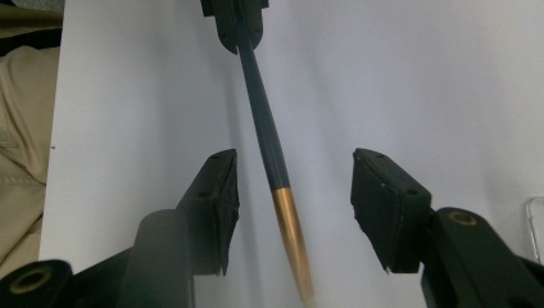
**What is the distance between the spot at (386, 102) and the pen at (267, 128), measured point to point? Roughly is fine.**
12 cm

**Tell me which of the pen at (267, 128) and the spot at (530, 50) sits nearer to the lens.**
The pen at (267, 128)

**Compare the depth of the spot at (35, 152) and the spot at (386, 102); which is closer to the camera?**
The spot at (386, 102)

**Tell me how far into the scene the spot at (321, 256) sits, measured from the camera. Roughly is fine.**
18 cm

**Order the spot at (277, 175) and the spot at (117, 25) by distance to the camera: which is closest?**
The spot at (277, 175)

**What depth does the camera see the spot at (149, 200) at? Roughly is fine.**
18 cm

